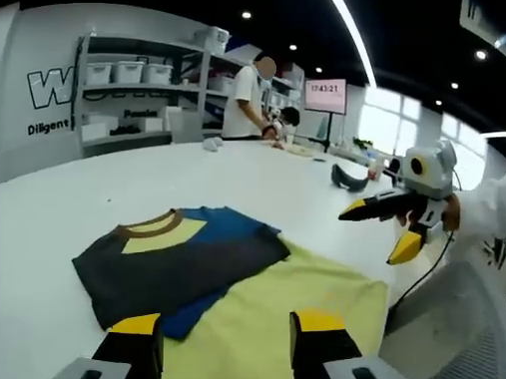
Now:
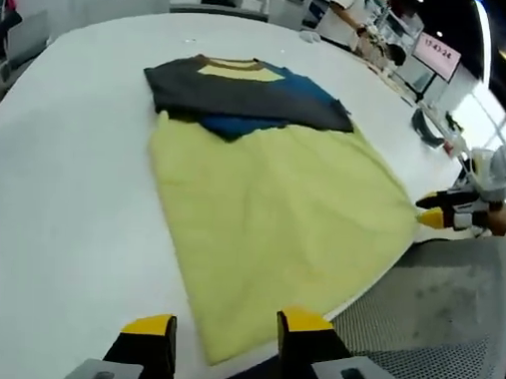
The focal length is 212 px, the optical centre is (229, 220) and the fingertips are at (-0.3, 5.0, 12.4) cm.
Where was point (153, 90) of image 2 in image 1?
[88, 293]
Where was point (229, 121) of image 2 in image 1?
[173, 318]
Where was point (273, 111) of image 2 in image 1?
[209, 281]
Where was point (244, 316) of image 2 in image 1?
out of view
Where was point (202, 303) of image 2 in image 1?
out of view
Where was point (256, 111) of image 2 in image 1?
[194, 290]
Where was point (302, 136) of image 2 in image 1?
[247, 292]
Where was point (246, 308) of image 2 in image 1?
out of view
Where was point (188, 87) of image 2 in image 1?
[119, 282]
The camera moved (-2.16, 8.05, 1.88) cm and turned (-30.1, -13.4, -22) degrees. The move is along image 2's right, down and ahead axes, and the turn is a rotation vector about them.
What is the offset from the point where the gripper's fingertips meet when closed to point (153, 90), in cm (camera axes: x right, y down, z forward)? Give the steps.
Match in image 1: (88, 293)
Lens distortion: too large to triangulate
Depth by eye ≈ 23.2 cm
Right of the camera ≈ -10.2 cm
Down from the camera ≈ -17.4 cm
Offset = (right, down, depth) − fingertips = (-10.2, -17.4, 23.2) − (-0.3, 5.0, 12.4) = (-9.9, -22.4, 10.8) cm
Would the fingertips close on that exact spot? no
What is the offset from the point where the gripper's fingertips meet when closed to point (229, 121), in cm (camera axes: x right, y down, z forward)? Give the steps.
Match in image 1: (173, 318)
Lens distortion: too large to triangulate
Depth by eye ≈ 22.1 cm
Right of the camera ≈ 0.0 cm
Down from the camera ≈ -11.2 cm
Offset = (right, down, depth) − fingertips = (0.0, -11.2, 22.1) − (-0.3, 5.0, 12.4) = (0.3, -16.2, 9.7) cm
Would the fingertips close on that exact spot? no
